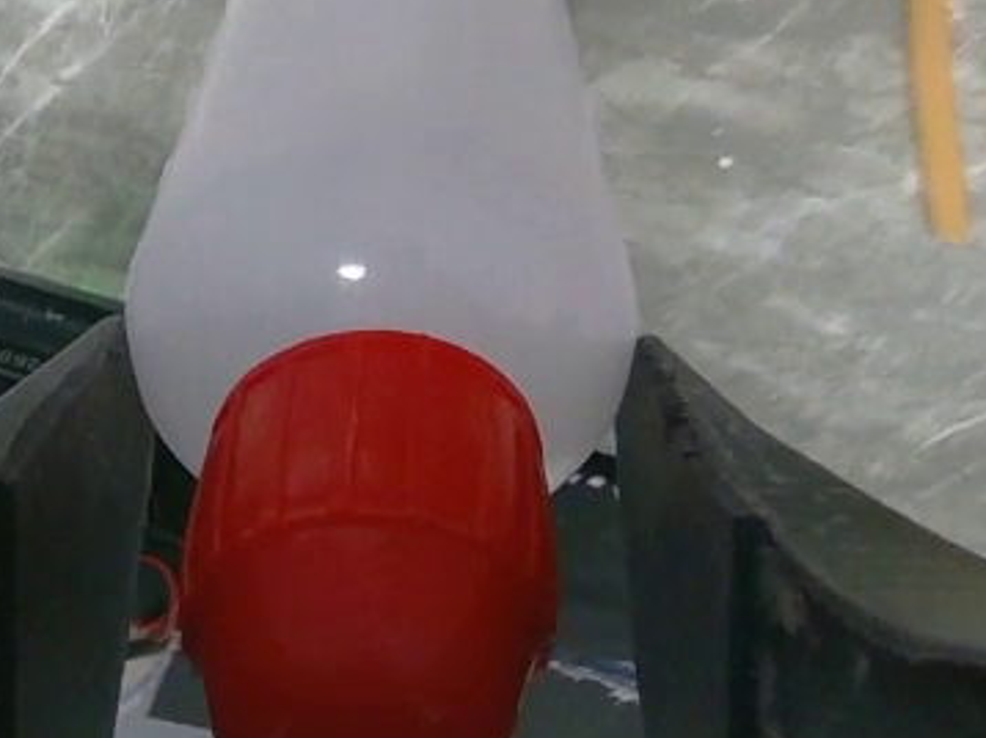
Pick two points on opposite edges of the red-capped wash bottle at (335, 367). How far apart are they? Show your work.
Actual span ≈ 5.4 cm
Edges: (147, 402), (635, 312)
Span in the image = √((635 − 147)² + (402 − 312)²) = 496 px
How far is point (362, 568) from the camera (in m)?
0.097
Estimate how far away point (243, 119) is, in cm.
13.6
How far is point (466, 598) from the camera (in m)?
0.098
